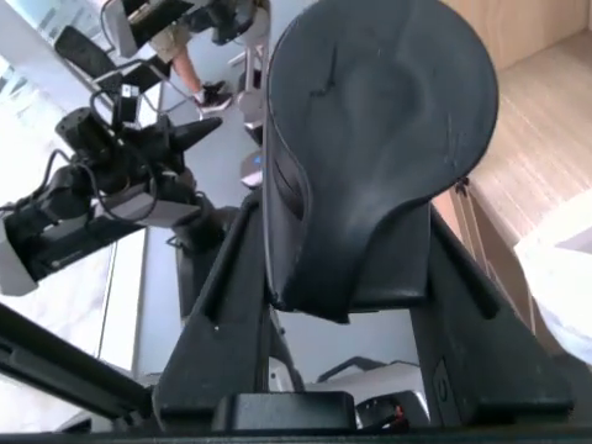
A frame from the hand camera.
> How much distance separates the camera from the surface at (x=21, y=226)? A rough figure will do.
58cm
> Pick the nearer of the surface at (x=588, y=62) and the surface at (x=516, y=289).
The surface at (x=588, y=62)
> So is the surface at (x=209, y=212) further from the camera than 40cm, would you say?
Yes
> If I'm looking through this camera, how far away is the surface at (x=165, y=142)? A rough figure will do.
59cm
